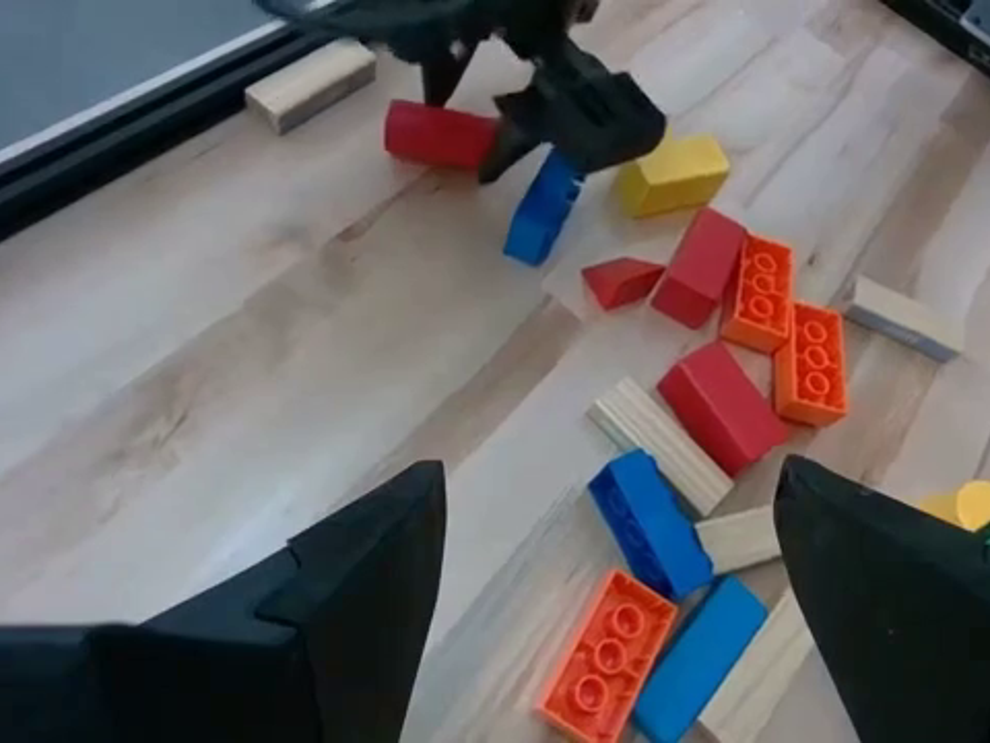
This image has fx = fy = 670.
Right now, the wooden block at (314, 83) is 35.0 cm from the gripper tips.
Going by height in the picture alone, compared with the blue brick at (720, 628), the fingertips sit higher.
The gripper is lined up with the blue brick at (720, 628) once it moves 6.5 cm right and 14.6 cm down.
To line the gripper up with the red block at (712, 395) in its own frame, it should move 7.0 cm right and 6.4 cm down.
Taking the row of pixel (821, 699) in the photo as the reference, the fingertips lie above it.
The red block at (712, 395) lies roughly 22.9 cm from the fingertips.
